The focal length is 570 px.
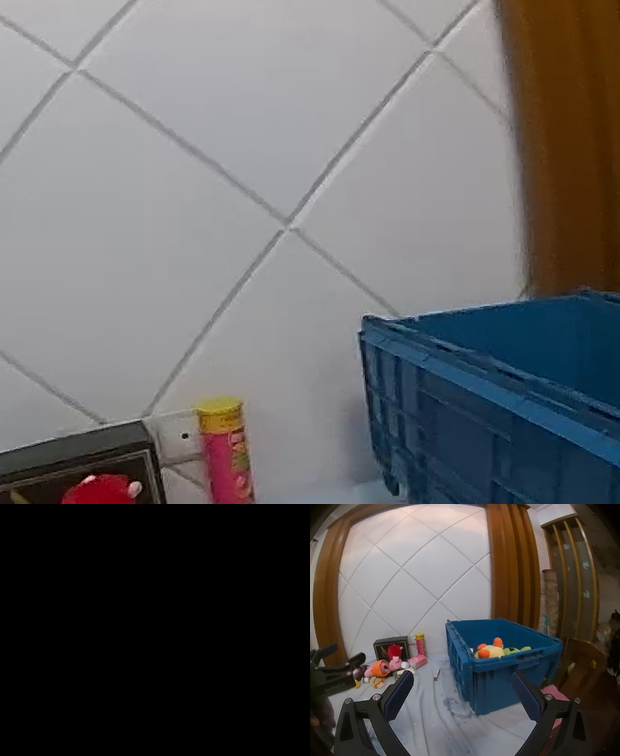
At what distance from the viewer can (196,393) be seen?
856 millimetres

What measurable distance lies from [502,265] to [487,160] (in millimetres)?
192

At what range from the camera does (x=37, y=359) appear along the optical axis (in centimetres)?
78.6

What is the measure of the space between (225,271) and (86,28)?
1.488 ft

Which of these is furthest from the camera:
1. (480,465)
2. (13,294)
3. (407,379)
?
(13,294)

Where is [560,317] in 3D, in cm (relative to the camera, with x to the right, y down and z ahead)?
(40.4, 8.7, 85.5)

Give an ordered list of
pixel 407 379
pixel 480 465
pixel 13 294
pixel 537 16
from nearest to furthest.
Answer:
pixel 480 465 → pixel 407 379 → pixel 13 294 → pixel 537 16

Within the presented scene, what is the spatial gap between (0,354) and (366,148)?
0.661m

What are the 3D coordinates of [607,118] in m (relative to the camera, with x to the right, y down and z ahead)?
(0.515, -0.264, 0.893)

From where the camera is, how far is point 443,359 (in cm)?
55.4

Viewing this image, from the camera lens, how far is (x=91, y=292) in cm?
81.1

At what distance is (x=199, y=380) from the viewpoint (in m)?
0.858

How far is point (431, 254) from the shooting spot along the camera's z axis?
963 mm

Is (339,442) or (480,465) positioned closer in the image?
(480,465)

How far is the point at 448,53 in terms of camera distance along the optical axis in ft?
3.172

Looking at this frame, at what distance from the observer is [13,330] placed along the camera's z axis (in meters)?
0.775

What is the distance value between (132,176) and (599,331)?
75.2cm

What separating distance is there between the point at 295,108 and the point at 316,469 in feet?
1.967

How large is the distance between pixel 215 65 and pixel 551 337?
676 millimetres

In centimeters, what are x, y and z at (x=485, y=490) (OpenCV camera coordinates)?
(16.1, 20.6, 45.9)

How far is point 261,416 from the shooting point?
0.885m

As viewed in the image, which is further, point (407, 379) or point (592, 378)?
point (592, 378)

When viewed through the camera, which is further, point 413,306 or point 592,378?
point 413,306
